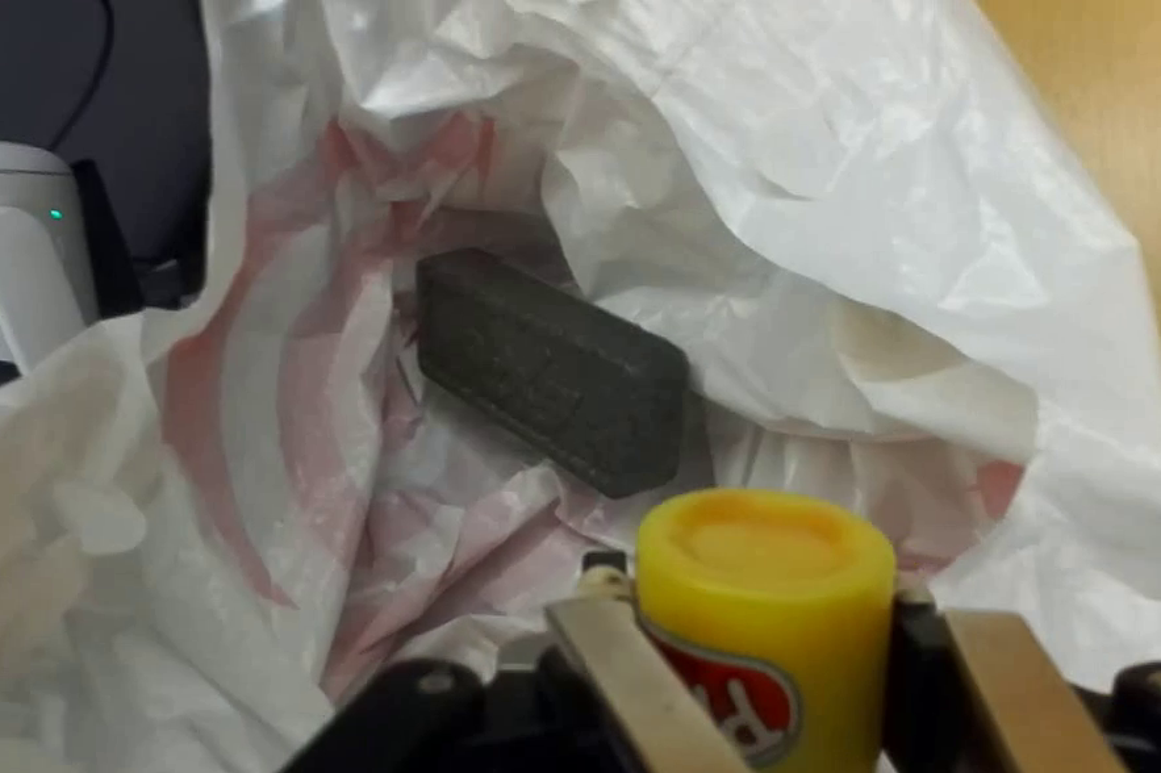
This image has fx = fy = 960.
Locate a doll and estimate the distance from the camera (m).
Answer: Not in view.
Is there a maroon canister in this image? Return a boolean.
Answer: False
